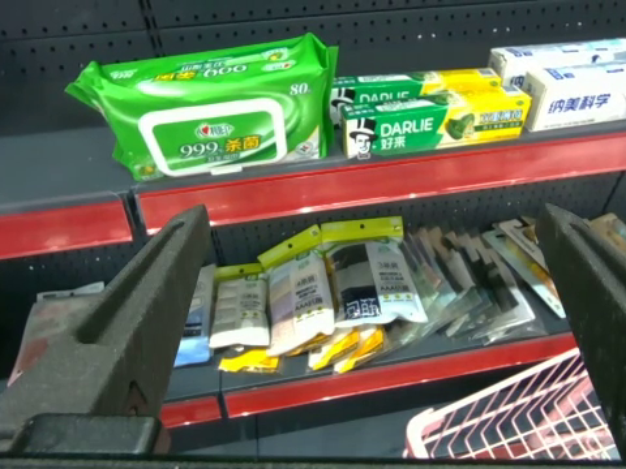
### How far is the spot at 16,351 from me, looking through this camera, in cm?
About 78.1 centimeters.

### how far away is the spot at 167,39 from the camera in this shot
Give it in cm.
About 59.2 centimeters.

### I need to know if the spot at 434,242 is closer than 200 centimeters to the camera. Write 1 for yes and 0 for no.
1

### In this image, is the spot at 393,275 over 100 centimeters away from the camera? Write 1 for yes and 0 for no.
0

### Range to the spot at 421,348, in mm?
About 884 millimeters.

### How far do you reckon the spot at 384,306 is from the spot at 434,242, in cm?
That's roughly 27.0 centimeters.

